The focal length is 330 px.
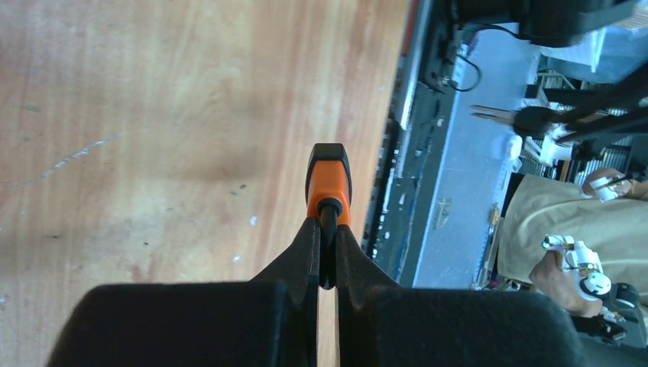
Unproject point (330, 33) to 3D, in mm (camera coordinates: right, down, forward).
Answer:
(0, -108, 230)

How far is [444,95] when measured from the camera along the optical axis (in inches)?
15.35

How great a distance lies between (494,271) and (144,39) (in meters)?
1.19

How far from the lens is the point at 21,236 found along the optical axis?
12.8 cm

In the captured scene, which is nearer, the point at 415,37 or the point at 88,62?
the point at 88,62

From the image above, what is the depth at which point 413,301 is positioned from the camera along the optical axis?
34 millimetres

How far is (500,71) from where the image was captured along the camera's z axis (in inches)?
21.53

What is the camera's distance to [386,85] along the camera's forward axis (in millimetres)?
298

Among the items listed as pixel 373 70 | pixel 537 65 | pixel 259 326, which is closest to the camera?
pixel 259 326

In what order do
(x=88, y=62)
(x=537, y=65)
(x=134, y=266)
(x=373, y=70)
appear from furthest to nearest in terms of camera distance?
1. (x=537, y=65)
2. (x=373, y=70)
3. (x=134, y=266)
4. (x=88, y=62)

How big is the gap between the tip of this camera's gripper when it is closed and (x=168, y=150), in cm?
8.9

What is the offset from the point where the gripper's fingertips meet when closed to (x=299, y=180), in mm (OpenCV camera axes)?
(-21, -23, 91)

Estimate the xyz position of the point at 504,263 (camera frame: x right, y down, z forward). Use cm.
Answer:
(56.5, 24.7, 105.9)

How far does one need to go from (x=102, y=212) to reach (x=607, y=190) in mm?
1128

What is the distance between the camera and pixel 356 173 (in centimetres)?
29.4

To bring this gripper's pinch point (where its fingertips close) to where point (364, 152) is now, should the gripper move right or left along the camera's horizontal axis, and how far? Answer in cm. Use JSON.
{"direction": "right", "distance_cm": 3.1}

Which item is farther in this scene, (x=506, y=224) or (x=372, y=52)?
(x=506, y=224)

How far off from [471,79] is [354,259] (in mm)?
435

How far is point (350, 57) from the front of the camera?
25.3 cm

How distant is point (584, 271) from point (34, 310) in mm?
1171

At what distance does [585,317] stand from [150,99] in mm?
1279

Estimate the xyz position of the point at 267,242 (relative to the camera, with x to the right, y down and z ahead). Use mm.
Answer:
(-44, 39, 230)

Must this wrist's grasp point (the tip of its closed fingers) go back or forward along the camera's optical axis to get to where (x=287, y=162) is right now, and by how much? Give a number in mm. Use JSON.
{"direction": "forward", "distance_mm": 78}

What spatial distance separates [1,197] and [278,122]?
13.6 centimetres

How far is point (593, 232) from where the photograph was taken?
0.91m

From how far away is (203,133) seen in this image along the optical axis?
176mm

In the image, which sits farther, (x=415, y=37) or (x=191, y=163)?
(x=415, y=37)
